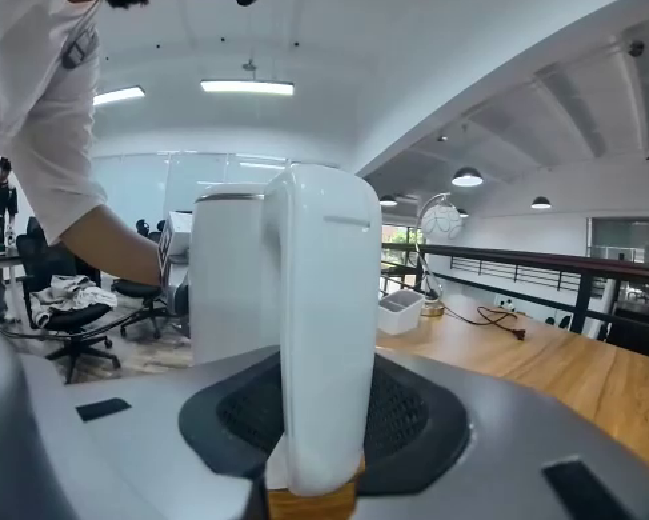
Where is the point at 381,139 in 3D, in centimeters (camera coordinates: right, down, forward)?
(75.2, -156.7, 231.7)

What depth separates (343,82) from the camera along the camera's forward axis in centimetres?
261.0

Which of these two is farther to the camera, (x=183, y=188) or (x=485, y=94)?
(x=183, y=188)

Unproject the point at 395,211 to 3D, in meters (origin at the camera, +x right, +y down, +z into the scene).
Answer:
(2.205, -1.503, 5.967)

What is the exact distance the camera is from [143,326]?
163.6 cm

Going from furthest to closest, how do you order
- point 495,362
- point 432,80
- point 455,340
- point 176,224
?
point 432,80 > point 455,340 > point 495,362 > point 176,224

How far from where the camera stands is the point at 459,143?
11.943 ft

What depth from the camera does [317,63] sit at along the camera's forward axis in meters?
2.214

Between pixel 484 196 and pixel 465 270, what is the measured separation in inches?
105.98

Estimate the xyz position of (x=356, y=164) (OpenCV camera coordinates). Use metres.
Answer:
(0.555, -1.642, 3.234)

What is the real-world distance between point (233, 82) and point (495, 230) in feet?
24.886

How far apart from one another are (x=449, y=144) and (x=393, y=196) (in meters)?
2.100

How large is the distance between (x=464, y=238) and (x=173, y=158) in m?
8.787

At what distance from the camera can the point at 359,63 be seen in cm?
216.0

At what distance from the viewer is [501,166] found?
405.2 cm

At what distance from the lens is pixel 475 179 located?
2650mm

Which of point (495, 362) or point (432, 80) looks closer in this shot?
point (495, 362)

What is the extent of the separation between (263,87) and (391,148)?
5.784 feet

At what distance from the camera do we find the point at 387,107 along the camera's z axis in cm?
212.8

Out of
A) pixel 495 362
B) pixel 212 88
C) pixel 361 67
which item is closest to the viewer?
pixel 495 362

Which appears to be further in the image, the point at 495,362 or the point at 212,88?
the point at 212,88

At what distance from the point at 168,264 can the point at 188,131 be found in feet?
13.718

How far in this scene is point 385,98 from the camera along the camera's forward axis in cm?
213.3
